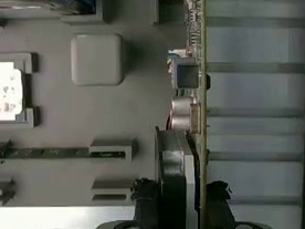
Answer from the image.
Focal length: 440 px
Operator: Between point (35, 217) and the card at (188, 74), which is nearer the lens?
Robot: The card at (188, 74).
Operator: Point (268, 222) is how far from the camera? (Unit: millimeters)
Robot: 401 mm.
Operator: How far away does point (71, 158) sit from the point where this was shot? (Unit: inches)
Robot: 14.3 in.
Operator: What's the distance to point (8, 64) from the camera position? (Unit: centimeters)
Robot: 36.8 cm.
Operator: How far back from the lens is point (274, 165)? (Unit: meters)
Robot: 0.394 m.
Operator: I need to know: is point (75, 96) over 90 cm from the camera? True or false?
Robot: False.
